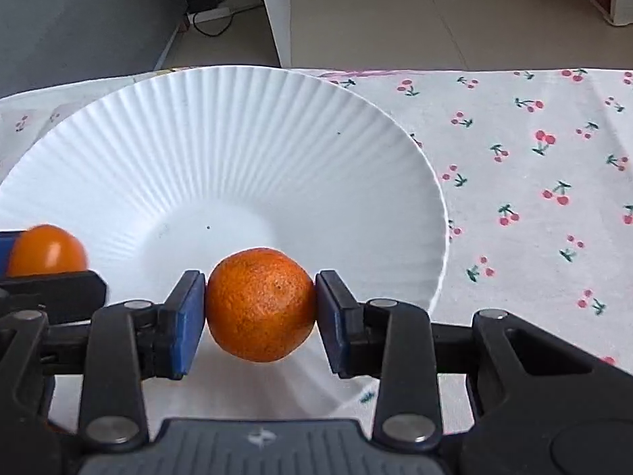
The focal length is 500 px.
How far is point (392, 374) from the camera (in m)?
0.071
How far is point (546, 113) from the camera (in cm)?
24.9
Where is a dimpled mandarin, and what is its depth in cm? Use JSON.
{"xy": [262, 305], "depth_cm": 13.1}
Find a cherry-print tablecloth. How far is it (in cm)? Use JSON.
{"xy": [602, 180], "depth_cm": 20.9}
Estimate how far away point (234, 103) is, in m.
0.268
